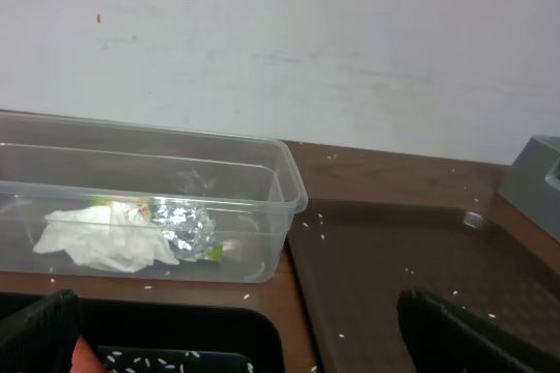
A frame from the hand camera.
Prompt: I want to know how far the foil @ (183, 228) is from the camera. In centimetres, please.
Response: In this image, the depth of the foil @ (183, 228) is roughly 27.3 centimetres.

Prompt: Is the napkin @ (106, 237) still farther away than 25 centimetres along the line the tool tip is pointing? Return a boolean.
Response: False

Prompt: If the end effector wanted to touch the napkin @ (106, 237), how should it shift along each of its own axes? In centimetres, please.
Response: The TCP reaches the napkin @ (106, 237) after a tool-frame translation of 11.1 centimetres left, 8.6 centimetres down and 15.9 centimetres forward.

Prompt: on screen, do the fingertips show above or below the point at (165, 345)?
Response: The fingertips appear above the point at (165, 345) in the camera image.

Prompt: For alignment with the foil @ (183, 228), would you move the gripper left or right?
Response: Horizontally, the foil @ (183, 228) is offset from the gripper to the left.

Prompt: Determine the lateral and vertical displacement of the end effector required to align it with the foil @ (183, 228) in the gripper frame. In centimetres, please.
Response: In the gripper's frame, pointing the fingers straight at the foil @ (183, 228) calls for a shift of 4.7 centimetres left and 7.7 centimetres down.

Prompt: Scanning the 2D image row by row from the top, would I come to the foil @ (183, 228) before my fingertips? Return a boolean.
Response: True.

